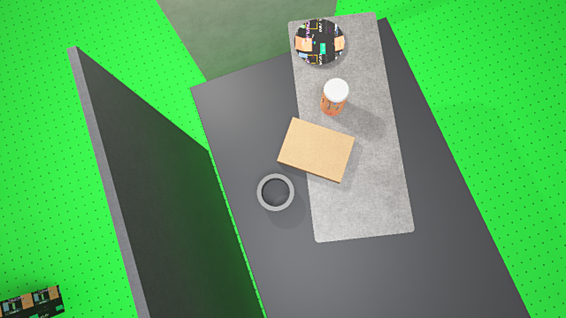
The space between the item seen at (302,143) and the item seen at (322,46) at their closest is 175 mm.
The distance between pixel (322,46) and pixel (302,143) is 312 mm.
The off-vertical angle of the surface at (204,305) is 0°.
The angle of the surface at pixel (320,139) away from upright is 90°.
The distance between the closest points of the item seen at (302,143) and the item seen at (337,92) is 45 mm.
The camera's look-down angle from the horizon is 80°.
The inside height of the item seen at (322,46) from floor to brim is 14 mm.
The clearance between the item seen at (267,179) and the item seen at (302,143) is 34 mm.
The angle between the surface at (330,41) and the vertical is 89°.
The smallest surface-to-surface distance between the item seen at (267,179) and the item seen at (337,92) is 218 mm.
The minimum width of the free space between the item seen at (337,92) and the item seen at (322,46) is 89 mm.
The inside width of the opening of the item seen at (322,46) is 143 mm.
